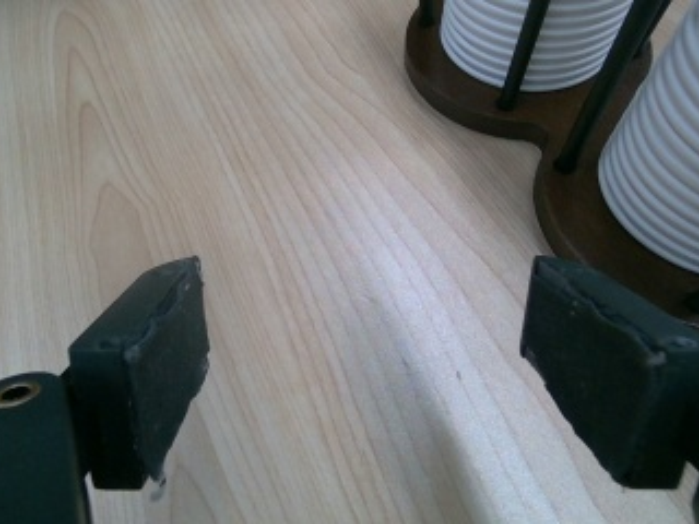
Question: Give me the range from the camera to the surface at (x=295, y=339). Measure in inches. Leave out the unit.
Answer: 6.6

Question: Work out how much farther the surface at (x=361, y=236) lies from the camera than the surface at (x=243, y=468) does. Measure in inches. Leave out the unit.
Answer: 1.6

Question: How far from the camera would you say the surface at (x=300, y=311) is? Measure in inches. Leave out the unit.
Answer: 6.8

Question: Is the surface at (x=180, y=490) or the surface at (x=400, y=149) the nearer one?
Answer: surface at (x=180, y=490)

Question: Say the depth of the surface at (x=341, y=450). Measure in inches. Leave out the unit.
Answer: 5.8

